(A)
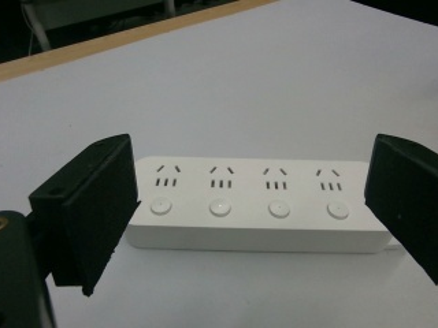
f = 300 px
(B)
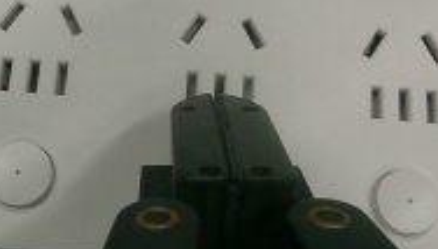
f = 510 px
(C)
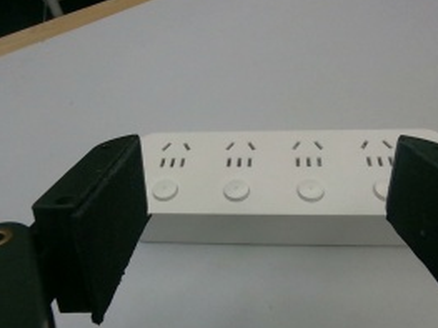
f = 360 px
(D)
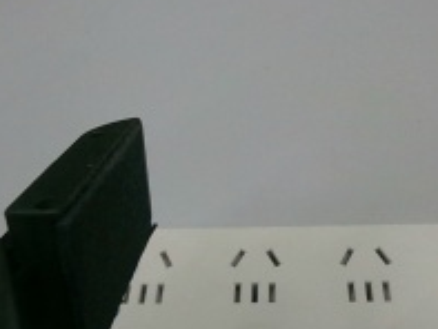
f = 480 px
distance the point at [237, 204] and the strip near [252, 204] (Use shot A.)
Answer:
0.011 meters
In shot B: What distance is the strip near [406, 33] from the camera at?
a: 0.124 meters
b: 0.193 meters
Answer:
a
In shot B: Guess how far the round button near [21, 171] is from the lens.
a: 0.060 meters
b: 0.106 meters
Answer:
b
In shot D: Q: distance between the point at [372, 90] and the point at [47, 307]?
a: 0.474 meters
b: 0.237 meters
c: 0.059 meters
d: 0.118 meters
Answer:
b
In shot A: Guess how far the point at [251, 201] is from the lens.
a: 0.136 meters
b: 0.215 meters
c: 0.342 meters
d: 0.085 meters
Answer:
b
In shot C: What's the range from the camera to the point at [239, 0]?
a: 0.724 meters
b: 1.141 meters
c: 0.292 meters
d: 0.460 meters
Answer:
d
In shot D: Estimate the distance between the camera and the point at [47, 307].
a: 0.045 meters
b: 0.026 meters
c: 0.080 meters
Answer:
c
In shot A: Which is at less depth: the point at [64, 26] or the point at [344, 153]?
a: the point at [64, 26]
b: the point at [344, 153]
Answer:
b
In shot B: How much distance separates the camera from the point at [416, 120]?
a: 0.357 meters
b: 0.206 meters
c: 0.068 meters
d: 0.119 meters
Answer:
d
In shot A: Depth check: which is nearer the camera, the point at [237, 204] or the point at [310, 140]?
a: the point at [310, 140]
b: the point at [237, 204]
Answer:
b
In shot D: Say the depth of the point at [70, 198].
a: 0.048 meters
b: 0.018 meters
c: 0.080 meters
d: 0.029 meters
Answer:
c
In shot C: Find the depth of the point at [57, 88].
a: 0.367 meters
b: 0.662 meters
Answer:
a
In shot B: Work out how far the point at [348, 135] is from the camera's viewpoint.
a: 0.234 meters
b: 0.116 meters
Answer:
b
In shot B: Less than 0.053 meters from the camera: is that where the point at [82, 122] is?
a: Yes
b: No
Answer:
b
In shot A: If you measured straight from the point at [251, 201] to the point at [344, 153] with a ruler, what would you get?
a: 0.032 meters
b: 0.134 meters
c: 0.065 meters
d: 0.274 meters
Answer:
b
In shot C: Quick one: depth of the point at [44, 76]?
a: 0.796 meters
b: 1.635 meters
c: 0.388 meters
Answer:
c
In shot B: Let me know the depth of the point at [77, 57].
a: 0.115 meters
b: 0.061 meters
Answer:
a
